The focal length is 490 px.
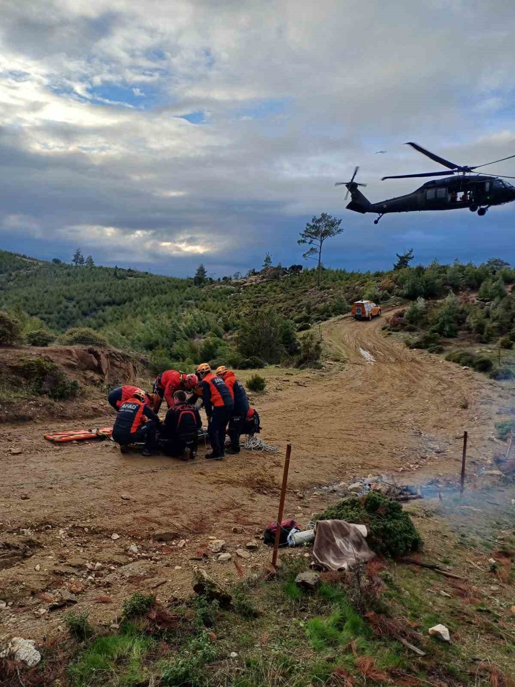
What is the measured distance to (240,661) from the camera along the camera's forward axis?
13.8 ft

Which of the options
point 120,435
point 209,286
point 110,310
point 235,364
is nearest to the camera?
point 120,435

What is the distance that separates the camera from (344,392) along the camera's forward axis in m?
18.3

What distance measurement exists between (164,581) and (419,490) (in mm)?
6052

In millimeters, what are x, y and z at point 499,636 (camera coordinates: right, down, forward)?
(2681, 3247, 5449)

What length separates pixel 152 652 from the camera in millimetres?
4191

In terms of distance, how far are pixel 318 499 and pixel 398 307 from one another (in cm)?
3814

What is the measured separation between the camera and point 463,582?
648 centimetres

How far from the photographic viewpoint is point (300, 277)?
220 feet

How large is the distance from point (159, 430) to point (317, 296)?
46869mm

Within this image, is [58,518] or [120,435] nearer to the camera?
[58,518]

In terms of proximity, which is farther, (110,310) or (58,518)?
(110,310)

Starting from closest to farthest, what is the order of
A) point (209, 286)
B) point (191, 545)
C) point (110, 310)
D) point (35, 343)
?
point (191, 545) → point (35, 343) → point (110, 310) → point (209, 286)

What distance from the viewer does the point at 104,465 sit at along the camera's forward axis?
8.48m

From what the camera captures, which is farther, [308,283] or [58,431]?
[308,283]

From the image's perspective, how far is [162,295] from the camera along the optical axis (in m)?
58.4

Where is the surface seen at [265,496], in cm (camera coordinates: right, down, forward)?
(14, 265, 855)

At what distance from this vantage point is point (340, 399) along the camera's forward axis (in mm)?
16953

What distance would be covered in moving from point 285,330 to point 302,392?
385 inches

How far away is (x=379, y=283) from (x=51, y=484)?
50.3 m

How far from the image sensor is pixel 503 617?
5.87 m

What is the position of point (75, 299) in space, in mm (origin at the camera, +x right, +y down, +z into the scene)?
(-19988, -4790, 54062)

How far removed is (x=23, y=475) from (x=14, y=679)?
438cm
